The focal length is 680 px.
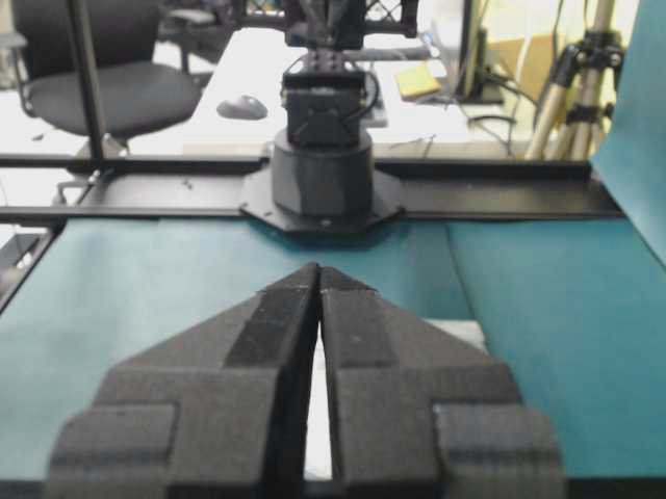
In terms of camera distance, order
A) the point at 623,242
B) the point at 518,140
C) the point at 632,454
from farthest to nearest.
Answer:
the point at 518,140, the point at 623,242, the point at 632,454

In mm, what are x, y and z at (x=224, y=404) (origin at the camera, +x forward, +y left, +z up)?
(81, 13, -17)

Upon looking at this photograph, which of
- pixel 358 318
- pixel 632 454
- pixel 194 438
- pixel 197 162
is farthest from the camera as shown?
pixel 197 162

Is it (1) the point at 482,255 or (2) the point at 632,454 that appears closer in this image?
(2) the point at 632,454

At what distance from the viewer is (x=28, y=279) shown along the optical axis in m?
0.699

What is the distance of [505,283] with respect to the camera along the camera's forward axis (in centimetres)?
70.8

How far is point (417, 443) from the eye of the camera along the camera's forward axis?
0.254ft

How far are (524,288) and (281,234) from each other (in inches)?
10.96

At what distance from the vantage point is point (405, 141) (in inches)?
45.99

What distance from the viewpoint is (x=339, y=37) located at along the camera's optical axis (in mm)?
692

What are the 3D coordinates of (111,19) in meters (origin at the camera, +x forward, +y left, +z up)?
(2.190, 0.704, 0.780)

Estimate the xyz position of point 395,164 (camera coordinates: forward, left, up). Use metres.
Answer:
(0.934, -0.092, 0.131)

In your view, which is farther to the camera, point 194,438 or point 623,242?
point 623,242

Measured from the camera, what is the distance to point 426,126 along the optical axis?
123.7 centimetres

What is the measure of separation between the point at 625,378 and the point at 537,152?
0.548 metres

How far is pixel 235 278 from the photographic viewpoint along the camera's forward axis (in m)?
0.710

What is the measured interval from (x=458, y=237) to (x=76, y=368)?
43.8 centimetres

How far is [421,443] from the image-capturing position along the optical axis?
7.8 cm

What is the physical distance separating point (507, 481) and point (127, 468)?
0.144 ft

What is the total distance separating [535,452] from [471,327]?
56.2cm

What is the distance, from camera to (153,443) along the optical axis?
7.9 cm

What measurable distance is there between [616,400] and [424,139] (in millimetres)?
692

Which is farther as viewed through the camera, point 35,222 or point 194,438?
point 35,222
